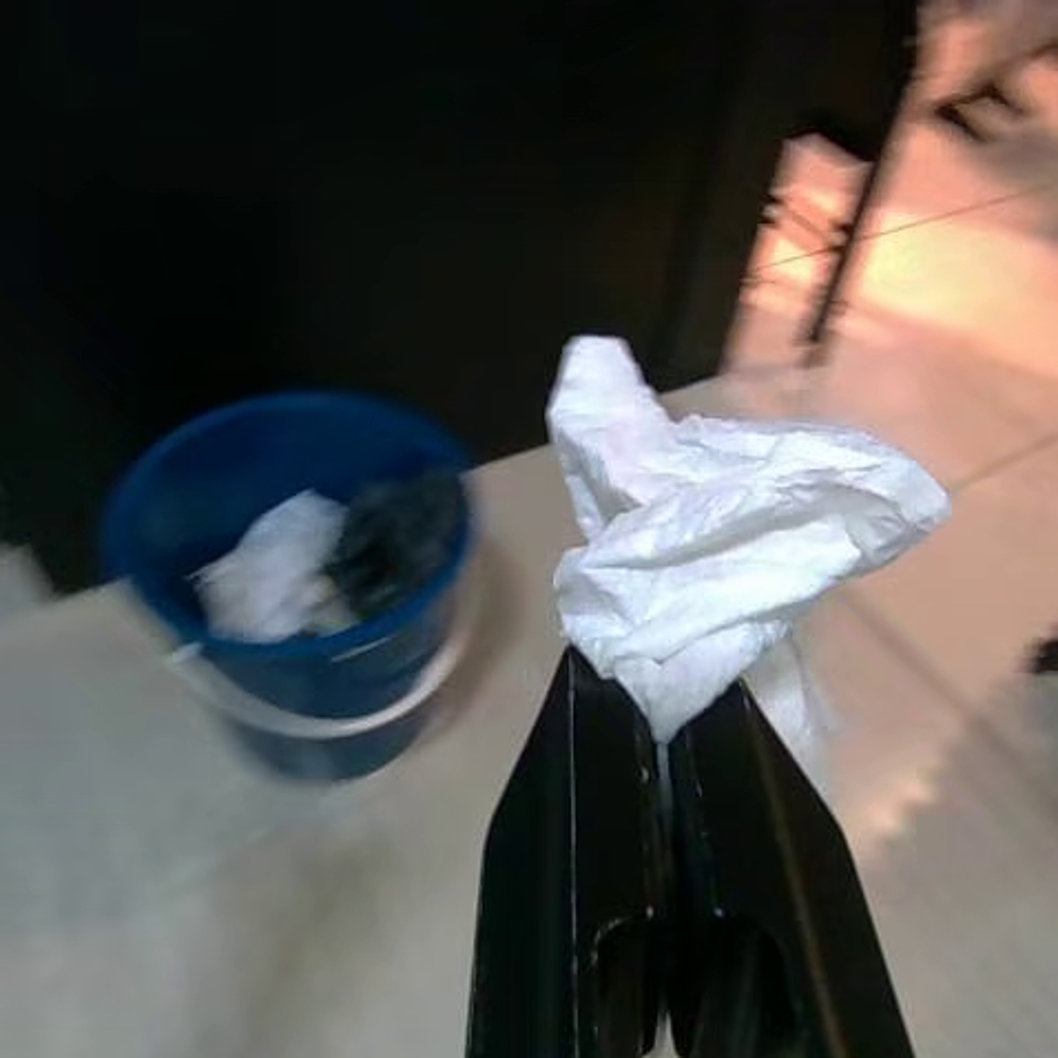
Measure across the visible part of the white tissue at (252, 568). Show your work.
Actual span ≈ 12.1 cm
Edges: (199, 573), (324, 563)
Apparent span = √((324 − 199)² + (573 − 563)²) = 125 px
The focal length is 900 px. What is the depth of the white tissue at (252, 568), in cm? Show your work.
Distance from the camera = focal length × actual span / apparent span = 900 × 12.1 / 125 = 87.1 cm
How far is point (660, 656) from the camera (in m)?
0.08
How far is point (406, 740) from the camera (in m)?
0.89
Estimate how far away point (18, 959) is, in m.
0.76
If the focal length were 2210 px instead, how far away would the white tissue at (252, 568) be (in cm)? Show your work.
Distance from the camera = focal length × actual span / apparent span = 2210 × 12.1 / 125 = 213.9 cm
